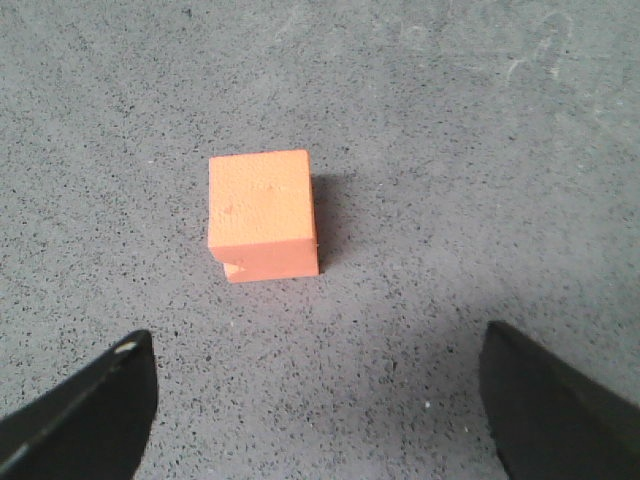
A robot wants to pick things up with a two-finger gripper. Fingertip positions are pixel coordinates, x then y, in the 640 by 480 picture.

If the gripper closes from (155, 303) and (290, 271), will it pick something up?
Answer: No

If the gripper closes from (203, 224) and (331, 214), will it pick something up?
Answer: Yes

